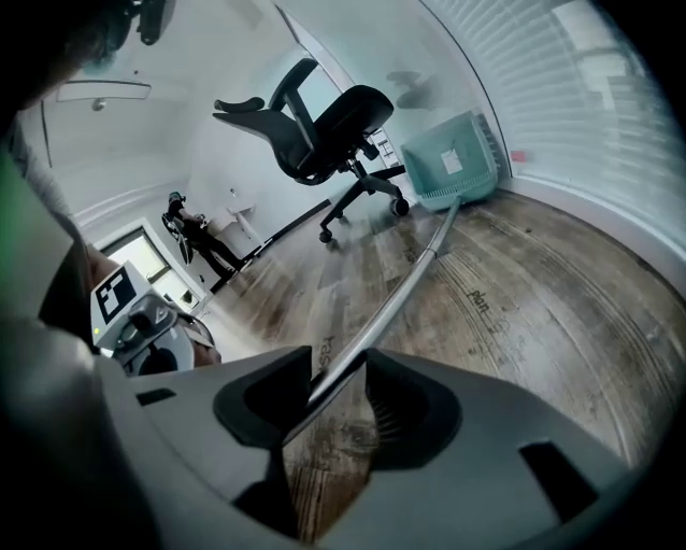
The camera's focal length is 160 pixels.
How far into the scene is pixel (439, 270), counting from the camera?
0.286 meters or so.
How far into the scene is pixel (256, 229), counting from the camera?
2.702 meters or so.
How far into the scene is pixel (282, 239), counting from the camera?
2.330 meters or so.
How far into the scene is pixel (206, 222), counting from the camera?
2.080 meters or so.
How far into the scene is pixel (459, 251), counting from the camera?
0.289 meters or so.
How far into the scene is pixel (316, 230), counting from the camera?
1.289 meters or so.
